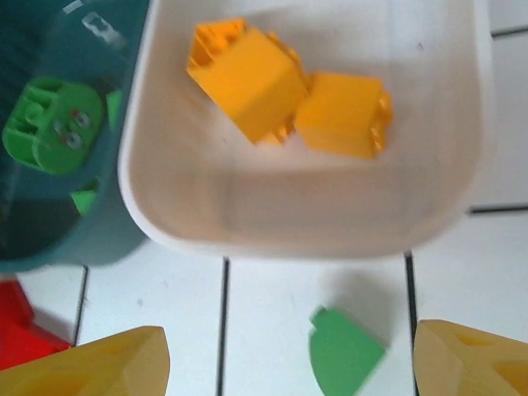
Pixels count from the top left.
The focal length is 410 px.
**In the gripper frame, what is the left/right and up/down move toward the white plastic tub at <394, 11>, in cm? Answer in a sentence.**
The sideways and vertical offset from the gripper's axis to the white plastic tub at <394, 11> is 6.7cm to the right and 6.2cm up.

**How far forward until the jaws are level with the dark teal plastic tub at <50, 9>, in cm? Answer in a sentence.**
Along the gripper's pointing direction, the dark teal plastic tub at <50, 9> lies ahead of the fingertips by 29.5cm.

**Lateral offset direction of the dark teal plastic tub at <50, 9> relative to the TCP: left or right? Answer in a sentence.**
The lateral correction needed for the dark teal plastic tub at <50, 9> is to the left.

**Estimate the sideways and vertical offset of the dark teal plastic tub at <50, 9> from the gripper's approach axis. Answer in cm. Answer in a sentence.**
The alignment correction needed for the dark teal plastic tub at <50, 9> in the gripper frame is 19.0cm to the left and 6.0cm up.

